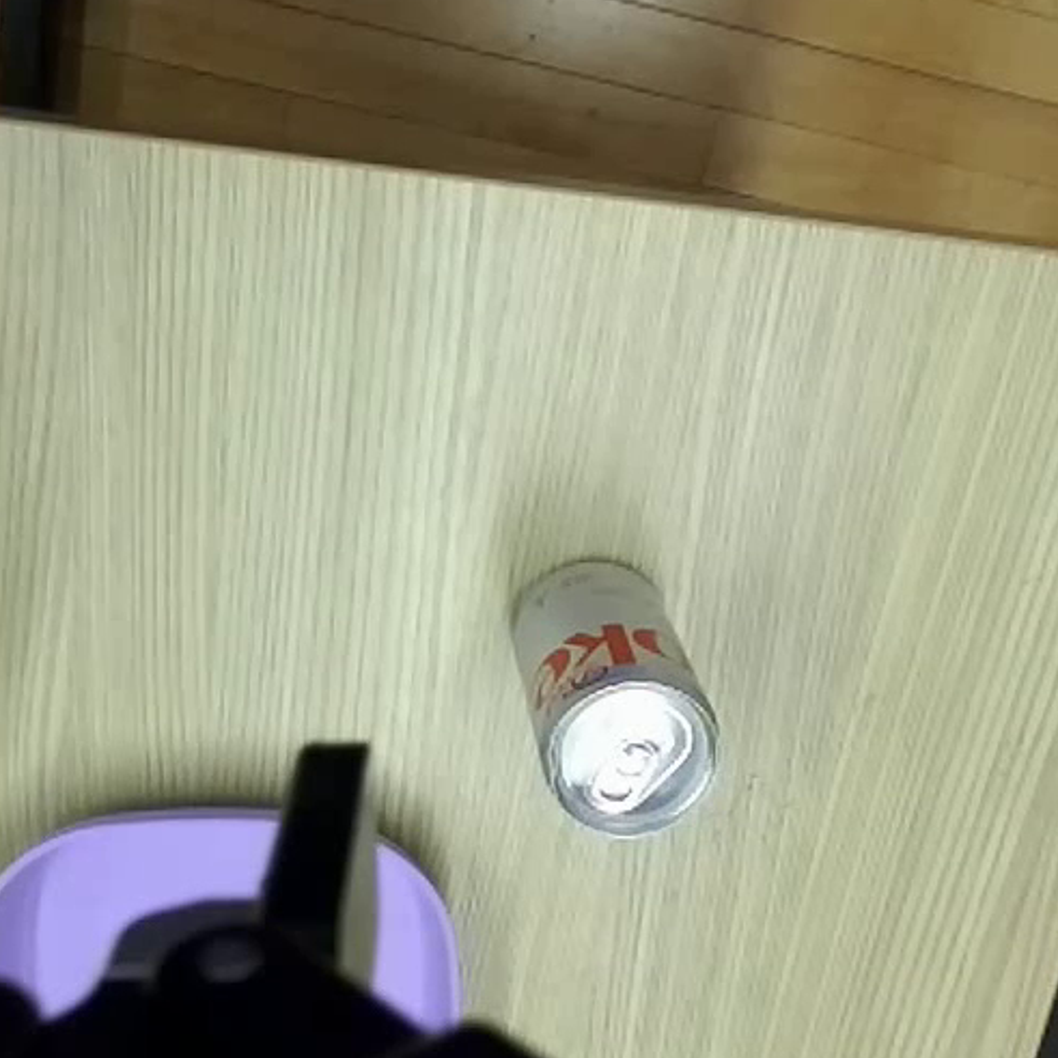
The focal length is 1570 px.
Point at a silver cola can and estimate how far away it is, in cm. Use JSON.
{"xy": [628, 731], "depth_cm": 48.1}
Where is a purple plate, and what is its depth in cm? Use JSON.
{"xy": [130, 867], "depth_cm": 60.5}
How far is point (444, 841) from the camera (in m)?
0.613
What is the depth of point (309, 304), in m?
0.527
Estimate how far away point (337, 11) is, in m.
1.190
